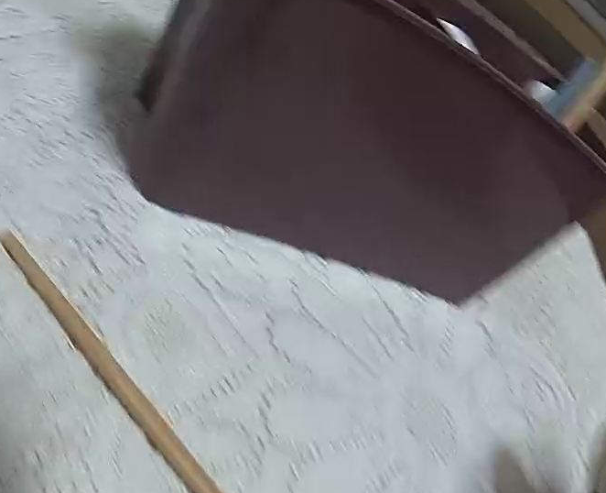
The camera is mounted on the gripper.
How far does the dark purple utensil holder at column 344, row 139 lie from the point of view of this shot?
18 cm
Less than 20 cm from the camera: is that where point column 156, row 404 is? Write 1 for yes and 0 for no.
1
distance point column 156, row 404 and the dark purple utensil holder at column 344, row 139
10 cm
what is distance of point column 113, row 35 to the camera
25 cm
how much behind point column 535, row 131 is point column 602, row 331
20 cm
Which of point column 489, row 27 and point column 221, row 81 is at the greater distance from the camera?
Point column 489, row 27
